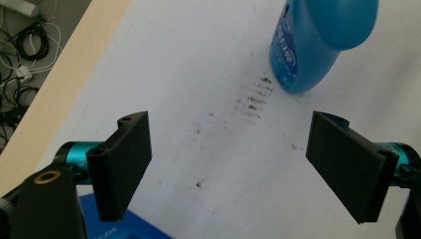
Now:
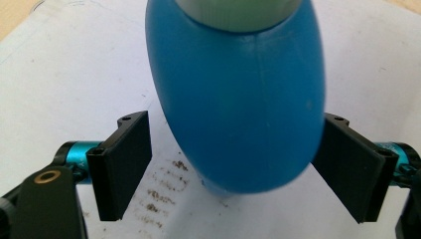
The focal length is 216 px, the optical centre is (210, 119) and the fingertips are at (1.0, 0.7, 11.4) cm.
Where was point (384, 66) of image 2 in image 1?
out of view
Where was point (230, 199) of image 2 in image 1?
[303, 97]
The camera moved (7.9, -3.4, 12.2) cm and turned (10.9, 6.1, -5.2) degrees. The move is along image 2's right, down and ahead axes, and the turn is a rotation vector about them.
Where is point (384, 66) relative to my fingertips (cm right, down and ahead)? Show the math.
In image 1: out of view, so can't triangulate
Estimated depth ≈ 24.9 cm
Right of the camera ≈ 20.3 cm
Down from the camera ≈ -6.2 cm
Offset = (right, down, depth) − fingertips = (20.3, -6.2, 24.9) − (1.0, 0.7, 11.4) = (19.3, -6.9, 13.5) cm
Would closing now pinch that exact spot? no
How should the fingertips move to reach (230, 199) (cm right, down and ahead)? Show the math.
In image 1: (303, 97)
Lens distortion: small
Corrected for the turn = (303, 97) rotated by (-10.9, -6.1, 5.2) degrees = (277, 145)
Parallax in y = 145 − 199 = -54 px
Pixels from centre = 145 − 119 = 26 px
Depth = (focal length × move down − pixels from centre × move ahead) / parallax = (216 × (-3.4) − 26 × 12.2) / (-54) = (-734.4 − 317.2) / (-54) = -1051.6 / (-54) = 19.5 cm
Right of the camera = (x − centre x) × depth / focal length = (230 − 210) × 19.5 / 216 = 1.8 cm
Down from the camera = (y − centre y) × depth / focal length = (199 − 119) × 19.5 / 216 = 7.2 cm
Offset = (right, down, depth) − fingertips = (1.8, 7.2, 19.5) − (1.0, 0.7, 11.4) = (0.8, 6.5, 8.1) cm
Would closing now pinch that exact spot? no
